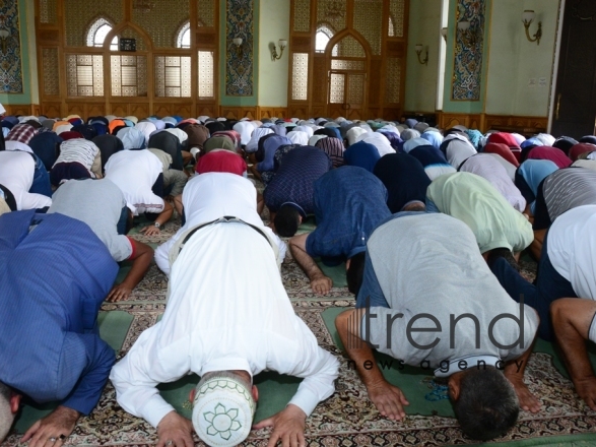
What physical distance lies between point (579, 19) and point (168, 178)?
6304mm

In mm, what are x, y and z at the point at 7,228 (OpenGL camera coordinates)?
(-936, -15, -1894)

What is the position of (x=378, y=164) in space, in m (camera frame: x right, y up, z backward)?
(0.52, 0.39, -3.83)

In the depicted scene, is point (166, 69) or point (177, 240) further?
point (166, 69)

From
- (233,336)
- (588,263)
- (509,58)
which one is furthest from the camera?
(509,58)

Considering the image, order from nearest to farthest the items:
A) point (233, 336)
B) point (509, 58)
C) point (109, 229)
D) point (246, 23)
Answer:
point (233, 336) < point (109, 229) < point (509, 58) < point (246, 23)

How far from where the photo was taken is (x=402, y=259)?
180 cm

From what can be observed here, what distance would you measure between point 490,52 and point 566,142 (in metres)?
4.34

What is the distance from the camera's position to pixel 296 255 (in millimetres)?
2936

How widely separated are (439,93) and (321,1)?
302 centimetres

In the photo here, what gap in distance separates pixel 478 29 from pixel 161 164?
23.2 ft

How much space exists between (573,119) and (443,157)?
4.68 m

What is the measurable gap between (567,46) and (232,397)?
26.7ft

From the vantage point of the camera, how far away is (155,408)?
1.63m

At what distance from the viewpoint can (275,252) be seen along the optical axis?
6.97 ft

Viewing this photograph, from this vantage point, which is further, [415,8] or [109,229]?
[415,8]

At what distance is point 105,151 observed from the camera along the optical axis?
16.4ft

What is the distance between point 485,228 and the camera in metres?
2.66

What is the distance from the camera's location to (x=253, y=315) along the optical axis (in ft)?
5.30

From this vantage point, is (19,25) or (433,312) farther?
(19,25)

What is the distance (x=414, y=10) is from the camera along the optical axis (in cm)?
1157

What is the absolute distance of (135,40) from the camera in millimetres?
11492

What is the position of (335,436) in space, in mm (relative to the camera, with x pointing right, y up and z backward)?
(109, -620, -1715)
